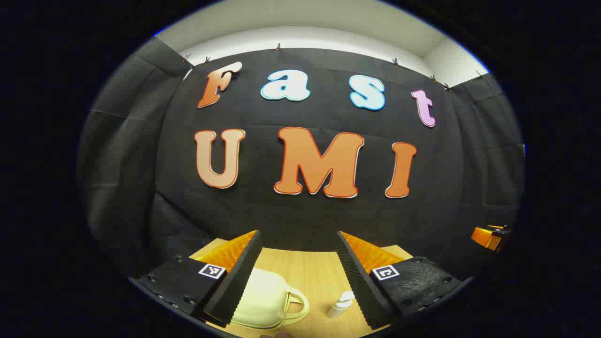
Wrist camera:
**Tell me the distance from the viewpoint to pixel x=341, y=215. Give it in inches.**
From the viewpoint of this photo, pixel x=341, y=215 is 23.2 inches away.

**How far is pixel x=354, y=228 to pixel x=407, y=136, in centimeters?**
Taking depth into account, pixel x=354, y=228 and pixel x=407, y=136 are 51.6 centimeters apart.

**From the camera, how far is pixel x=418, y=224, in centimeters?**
The range from the camera to pixel x=418, y=224 is 54.8 centimeters.

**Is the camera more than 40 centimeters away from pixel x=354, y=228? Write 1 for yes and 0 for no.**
1

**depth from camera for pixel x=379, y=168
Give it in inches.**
The range from the camera to pixel x=379, y=168 is 21.3 inches.

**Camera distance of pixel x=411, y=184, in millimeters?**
Relative to the camera, pixel x=411, y=184 sits at a depth of 526 millimeters.

